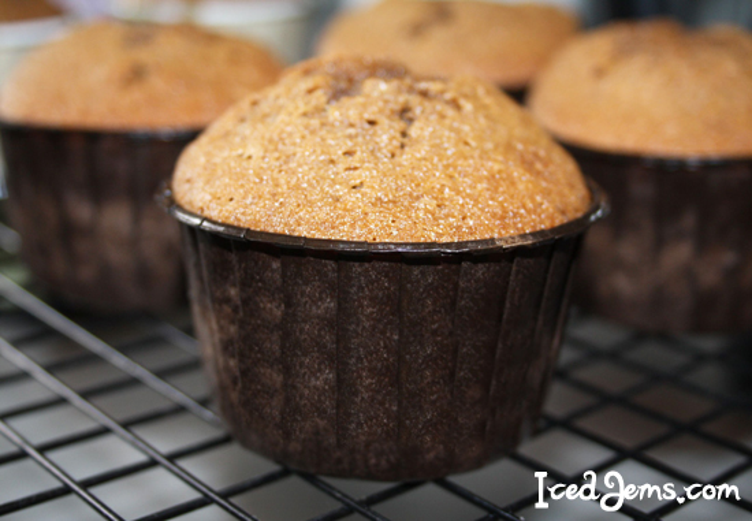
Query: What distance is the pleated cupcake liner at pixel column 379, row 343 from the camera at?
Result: 196 millimetres
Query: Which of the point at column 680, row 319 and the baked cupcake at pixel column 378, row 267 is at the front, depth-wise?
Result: The baked cupcake at pixel column 378, row 267
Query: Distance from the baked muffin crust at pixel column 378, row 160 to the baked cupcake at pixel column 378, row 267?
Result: 18 millimetres
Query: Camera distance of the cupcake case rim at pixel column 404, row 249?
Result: 186 millimetres
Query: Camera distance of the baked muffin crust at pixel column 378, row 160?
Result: 197 millimetres
